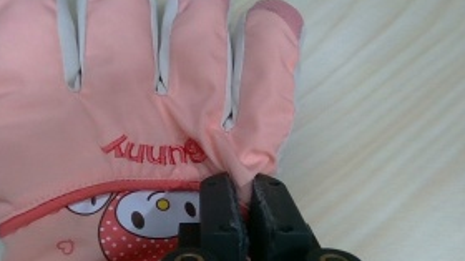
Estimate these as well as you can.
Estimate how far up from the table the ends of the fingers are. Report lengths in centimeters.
4.1 centimetres

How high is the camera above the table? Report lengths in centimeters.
15.1 centimetres

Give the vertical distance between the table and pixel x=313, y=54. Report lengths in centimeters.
0.0 centimetres

